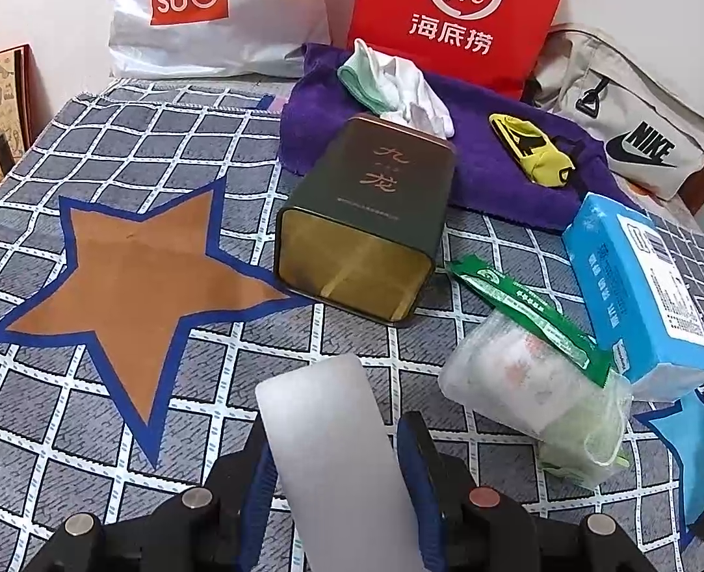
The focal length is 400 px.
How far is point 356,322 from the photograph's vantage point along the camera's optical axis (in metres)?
0.224

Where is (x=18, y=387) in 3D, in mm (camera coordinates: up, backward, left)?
(-49, -151, 175)

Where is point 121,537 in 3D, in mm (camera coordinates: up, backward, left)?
(-51, -61, 48)

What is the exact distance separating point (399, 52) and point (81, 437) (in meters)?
0.477

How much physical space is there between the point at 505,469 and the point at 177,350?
183 millimetres

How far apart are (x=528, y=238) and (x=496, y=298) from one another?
10.9cm

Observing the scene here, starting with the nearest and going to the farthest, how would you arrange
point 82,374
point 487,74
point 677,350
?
point 82,374, point 677,350, point 487,74

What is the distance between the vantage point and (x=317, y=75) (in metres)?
0.325

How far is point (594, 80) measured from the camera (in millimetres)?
406

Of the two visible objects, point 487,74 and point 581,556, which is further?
point 487,74

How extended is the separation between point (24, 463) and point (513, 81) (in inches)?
22.68

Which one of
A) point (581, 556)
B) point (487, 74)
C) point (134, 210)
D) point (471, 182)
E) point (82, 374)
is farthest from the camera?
point (487, 74)

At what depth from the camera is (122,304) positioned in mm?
198

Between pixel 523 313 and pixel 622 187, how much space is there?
0.399 m

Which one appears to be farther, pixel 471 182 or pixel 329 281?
pixel 471 182

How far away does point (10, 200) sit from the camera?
8.60 inches

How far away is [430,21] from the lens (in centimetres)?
37.8

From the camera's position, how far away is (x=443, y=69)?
0.424 meters

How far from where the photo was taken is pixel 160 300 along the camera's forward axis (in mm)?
205

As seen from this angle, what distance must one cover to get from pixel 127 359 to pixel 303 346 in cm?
9.5

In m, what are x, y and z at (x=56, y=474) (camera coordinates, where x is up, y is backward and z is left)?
(-0.085, -0.133, 0.138)

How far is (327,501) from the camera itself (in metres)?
0.085

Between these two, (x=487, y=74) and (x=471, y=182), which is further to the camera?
(x=487, y=74)
